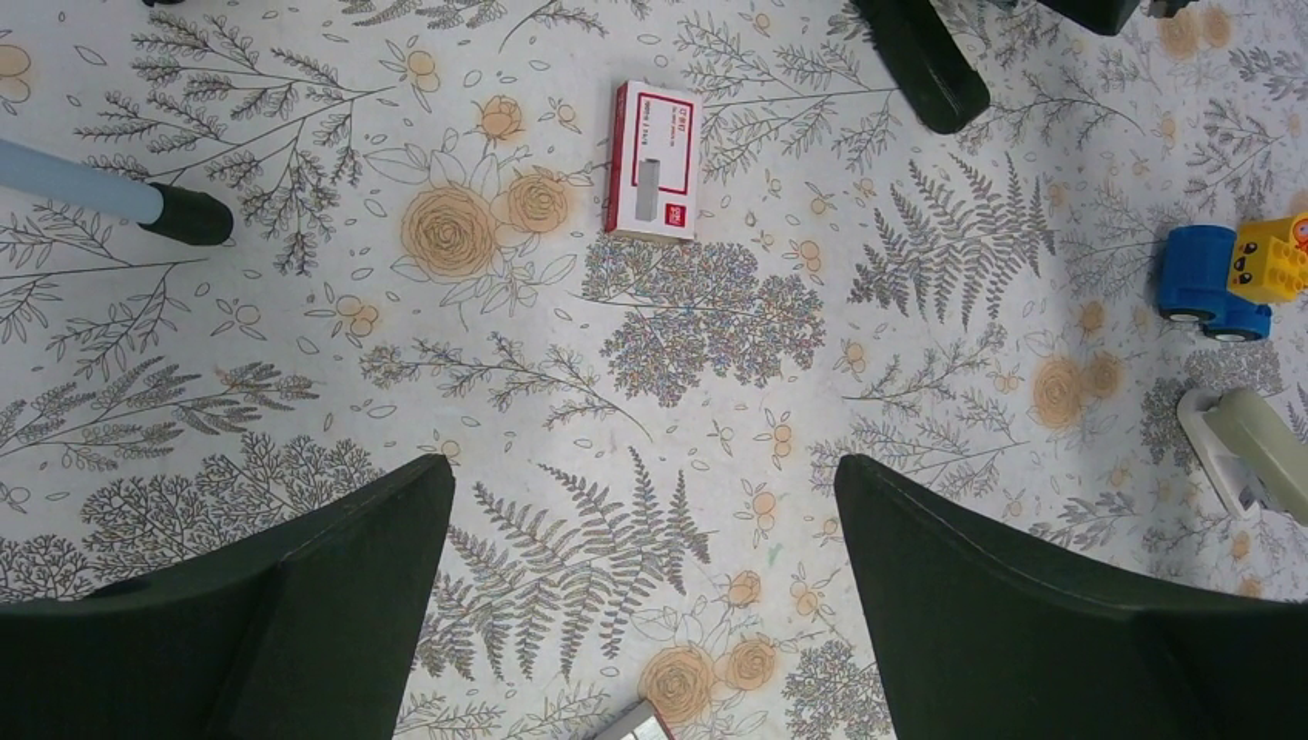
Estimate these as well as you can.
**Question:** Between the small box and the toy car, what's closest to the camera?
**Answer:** The small box.

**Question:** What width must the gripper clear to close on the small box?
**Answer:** 4.0 cm.

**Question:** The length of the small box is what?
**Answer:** 6.9 cm.

